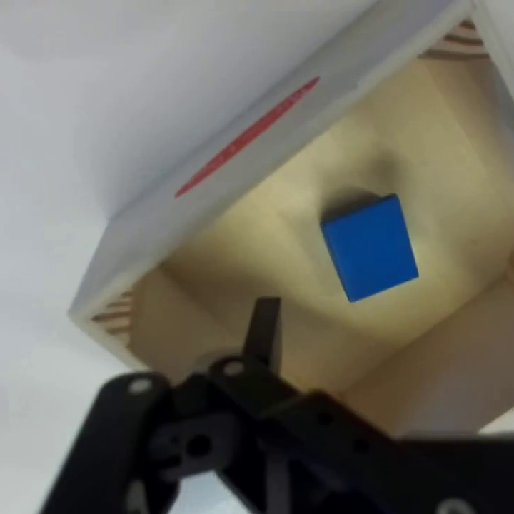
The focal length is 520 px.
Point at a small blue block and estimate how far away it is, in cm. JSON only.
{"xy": [366, 238], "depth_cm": 19.7}
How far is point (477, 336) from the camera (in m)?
0.22
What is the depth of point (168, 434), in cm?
10.8
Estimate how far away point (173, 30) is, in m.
0.17
